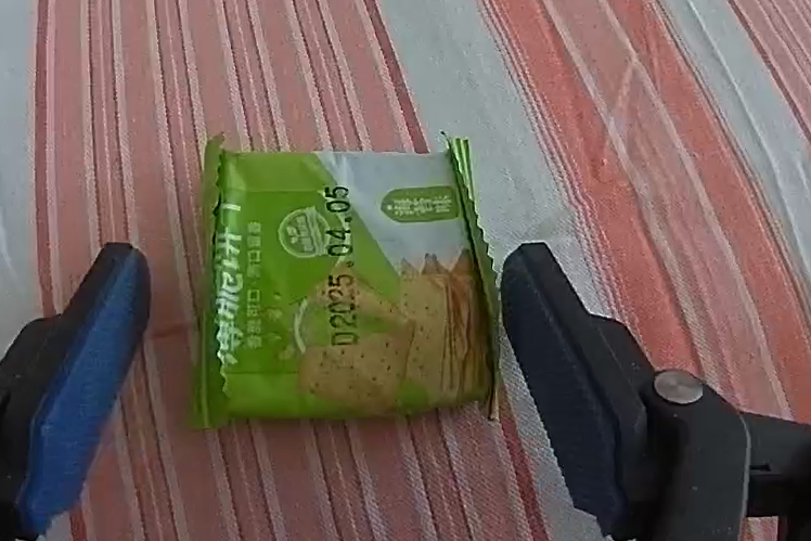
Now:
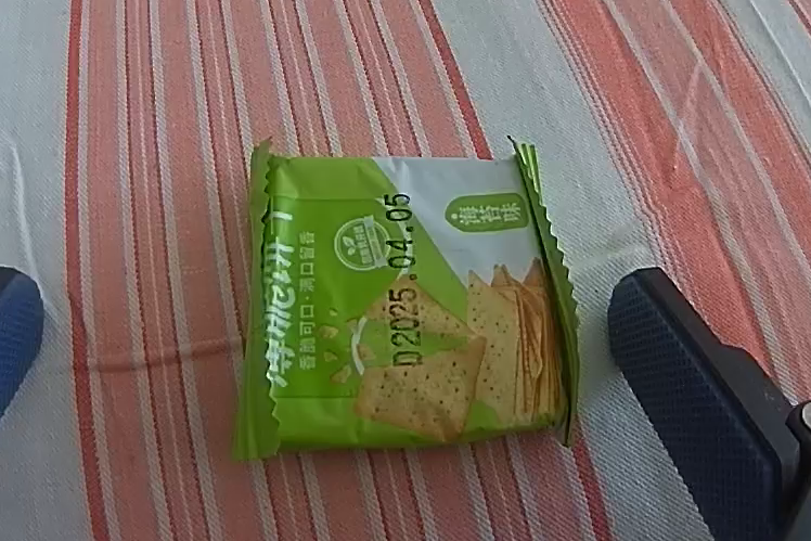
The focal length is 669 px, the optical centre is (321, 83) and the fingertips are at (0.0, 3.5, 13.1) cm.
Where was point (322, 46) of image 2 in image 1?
[272, 45]
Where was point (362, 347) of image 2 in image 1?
[303, 328]
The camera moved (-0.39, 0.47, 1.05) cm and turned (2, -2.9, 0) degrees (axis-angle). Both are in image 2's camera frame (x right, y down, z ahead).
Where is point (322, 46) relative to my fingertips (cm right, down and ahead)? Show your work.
Same point in image 1: (272, 45)
Lens distortion: small
Corrected for the turn = (272, 45) rotated by (-2, 2.9, 0) degrees = (306, 68)
Parallax in y = 68 - 46 = 22 px
Pixels from centre = 68 - 83 = -15 px
Depth = (focal length * move down - pixels from centre * move ahead) / parallax = (669 * 0.47 - (-15) * 1.05) / 22 = (314.43 - (-15.75)) / 22 = 330.18 / 22 = 15.0 cm
Right of the camera = (x - centre x) * depth / focal length = (322 - 321) * 15.0 / 669 = 0.0 cm
Down from the camera = (y - centre y) * depth / focal length = (46 - 83) * 15.0 / 669 = -0.8 cm
Offset = (right, down, depth) - fingertips = (0.0, -0.8, 15.0) - (0.0, 3.5, 13.1) = (0.0, -4.3, 1.9) cm
Is that point where the fingertips would close? no
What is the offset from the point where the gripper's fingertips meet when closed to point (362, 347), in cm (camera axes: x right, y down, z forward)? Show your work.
Same point in image 1: (303, 328)
Lens distortion: too large to triangulate
Estimated depth: about 9.6 cm
Right of the camera: about 0.6 cm
Down from the camera: about 4.0 cm
Offset = (right, down, depth) - fingertips = (0.6, 4.0, 9.6) - (0.0, 3.5, 13.1) = (0.6, 0.5, -3.5) cm
Is that point where the fingertips would close? maybe
